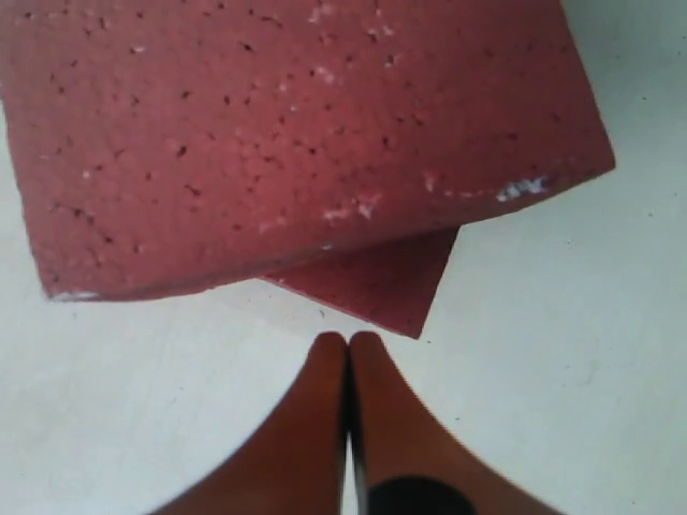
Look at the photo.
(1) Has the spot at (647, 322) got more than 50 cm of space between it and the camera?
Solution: No.
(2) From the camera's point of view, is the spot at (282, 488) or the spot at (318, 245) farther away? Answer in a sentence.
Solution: Comparing the spot at (282, 488) and the spot at (318, 245), the more distant object is the spot at (318, 245).
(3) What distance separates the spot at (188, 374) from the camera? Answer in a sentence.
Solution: The z-distance from the camera to the spot at (188, 374) is 19 cm.
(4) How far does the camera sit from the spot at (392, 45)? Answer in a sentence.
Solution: The depth of the spot at (392, 45) is 10 cm.
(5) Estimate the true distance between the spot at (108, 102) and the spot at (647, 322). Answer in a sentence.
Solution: From the spot at (108, 102) to the spot at (647, 322) it is 21 cm.
